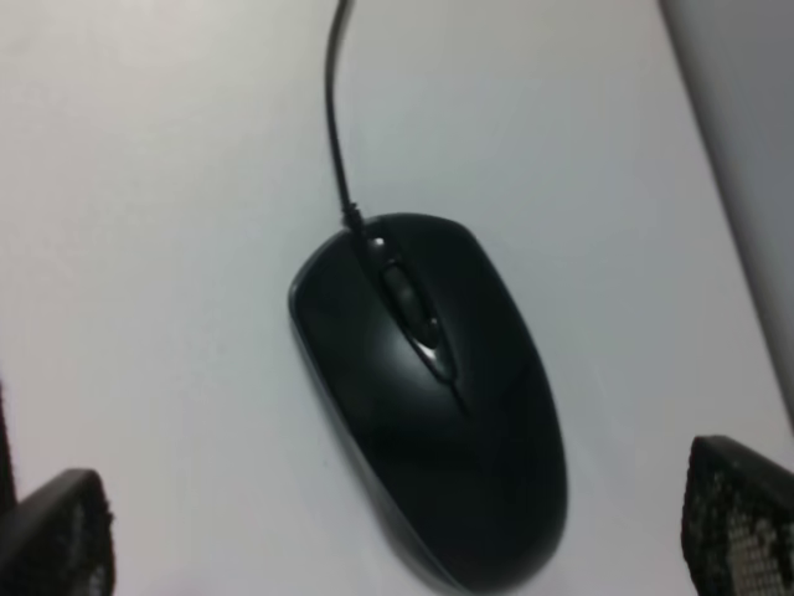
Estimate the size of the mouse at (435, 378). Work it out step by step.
Physical size ≈ 10.9 cm
Edge pixels: (355, 228), (536, 567)
Size in pixels = √((536 - 355)² + (567 - 228)²) = 384 px
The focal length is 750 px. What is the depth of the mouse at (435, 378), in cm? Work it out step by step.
Distance from the camera = focal length · physical size / size in pixels = 750 · 10.9 / 384 = 21.3 cm
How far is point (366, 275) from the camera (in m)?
0.200
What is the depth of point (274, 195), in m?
0.223
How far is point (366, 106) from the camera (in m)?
0.230
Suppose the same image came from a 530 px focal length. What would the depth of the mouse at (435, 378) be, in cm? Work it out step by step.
Distance from the camera = focal length · physical size / size in pixels = 530 · 10.9 / 384 = 15.0 cm
